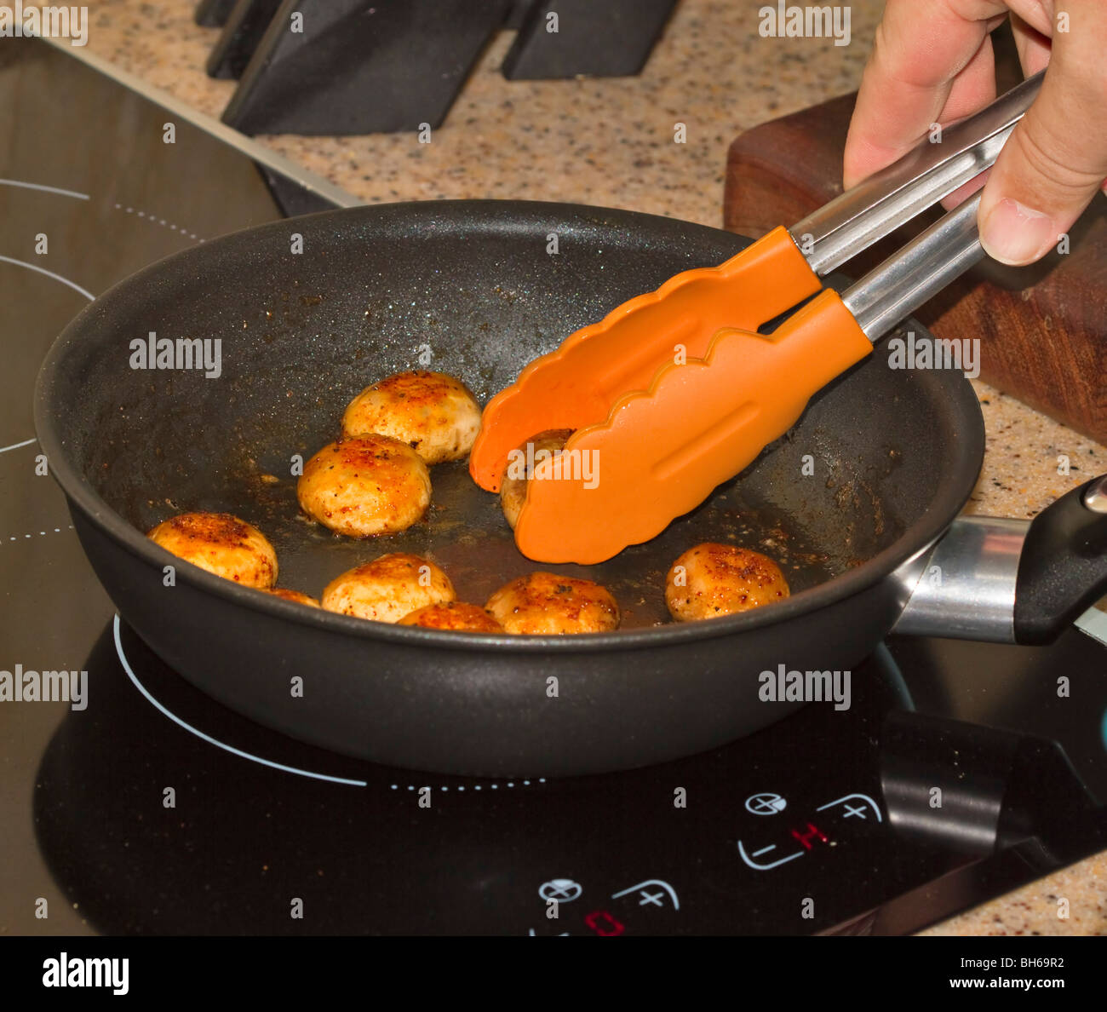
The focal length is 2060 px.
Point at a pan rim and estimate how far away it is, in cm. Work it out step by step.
Pixel: (519, 645)
Endpoints: (40, 432), (950, 518)
Size in the image = sqrt((950 - 40)^2 + (518 - 432)^2) = 914 px
Actual size: about 22.9 cm
Distance = focal length * actual size / size in the image = 2060 * 22.9 / 914 = 51.6 cm
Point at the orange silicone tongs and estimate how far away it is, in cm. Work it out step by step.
Pixel: (718, 362)
Endpoints: (519, 517), (1036, 92)
Size in the image = sqrt((1036 - 519)^2 + (517 - 92)^2) = 669 px
Actual size: about 19.6 cm
Distance = focal length * actual size / size in the image = 2060 * 19.6 / 669 = 60.4 cm
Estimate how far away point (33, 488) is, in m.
0.658
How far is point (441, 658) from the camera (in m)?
0.501
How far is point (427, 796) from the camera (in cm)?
55.1
